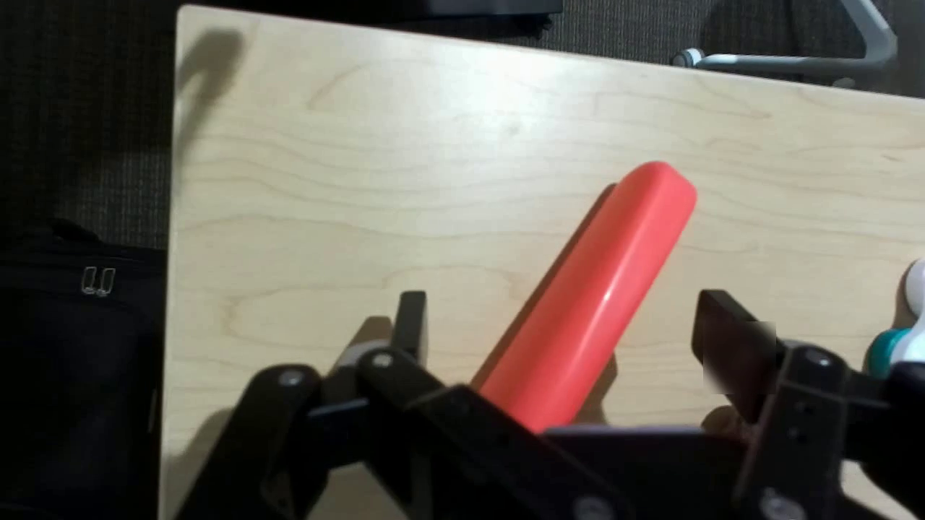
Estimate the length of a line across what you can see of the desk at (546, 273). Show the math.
Physical size ≈ 29.0 cm
Opposite edges: (169, 261), (896, 285)
Size in the image = sqrt((896 - 169)^2 + (285 - 261)^2) = 727 px
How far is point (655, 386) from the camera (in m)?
0.21
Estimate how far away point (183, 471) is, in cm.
16.8
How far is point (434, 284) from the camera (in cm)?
18.8
